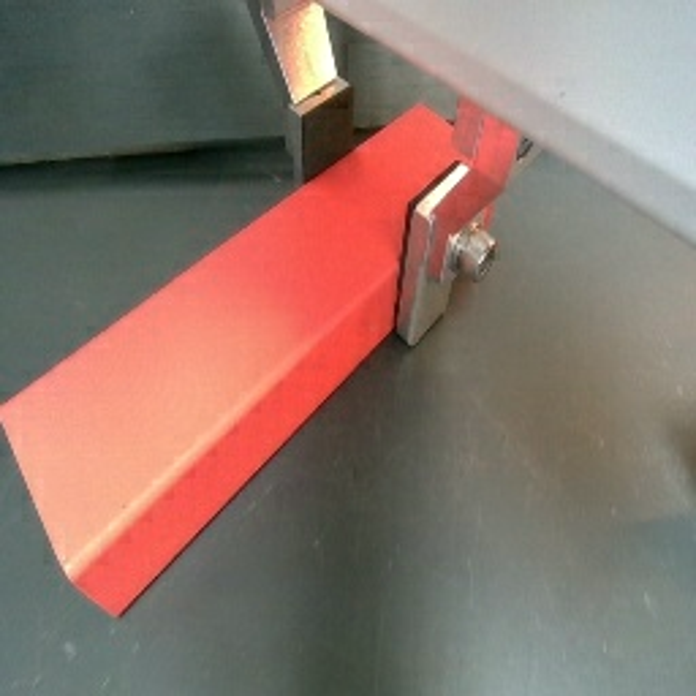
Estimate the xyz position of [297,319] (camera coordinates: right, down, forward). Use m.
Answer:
(-0.012, -0.007, 0.121)

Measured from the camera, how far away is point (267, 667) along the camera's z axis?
0.308ft

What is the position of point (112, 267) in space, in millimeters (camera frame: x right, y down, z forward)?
(-83, -23, 155)

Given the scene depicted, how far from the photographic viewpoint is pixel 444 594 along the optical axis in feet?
0.334

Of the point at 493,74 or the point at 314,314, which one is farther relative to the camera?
the point at 314,314

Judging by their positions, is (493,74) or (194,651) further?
(194,651)

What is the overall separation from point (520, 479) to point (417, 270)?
0.053 meters

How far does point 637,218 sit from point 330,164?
12.6cm

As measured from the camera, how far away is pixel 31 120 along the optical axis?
0.174 metres

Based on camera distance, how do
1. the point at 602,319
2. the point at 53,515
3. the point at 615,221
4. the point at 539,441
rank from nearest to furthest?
the point at 53,515 → the point at 539,441 → the point at 602,319 → the point at 615,221

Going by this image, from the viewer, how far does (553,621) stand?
0.099m

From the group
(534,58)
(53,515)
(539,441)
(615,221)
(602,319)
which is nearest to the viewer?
(534,58)

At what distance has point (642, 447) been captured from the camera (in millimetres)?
121

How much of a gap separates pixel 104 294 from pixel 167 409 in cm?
6.3

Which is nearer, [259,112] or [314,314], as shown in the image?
[314,314]

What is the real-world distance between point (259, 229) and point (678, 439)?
134 mm

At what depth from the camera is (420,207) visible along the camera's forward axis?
117 millimetres

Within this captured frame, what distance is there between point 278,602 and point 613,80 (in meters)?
0.098

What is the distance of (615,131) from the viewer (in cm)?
5.4

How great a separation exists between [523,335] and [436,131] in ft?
0.233

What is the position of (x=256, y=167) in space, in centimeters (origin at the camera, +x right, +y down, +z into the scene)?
(-3.6, -6.0, 18.6)

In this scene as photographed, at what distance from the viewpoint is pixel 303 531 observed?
109 mm

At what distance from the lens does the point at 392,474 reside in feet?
0.383
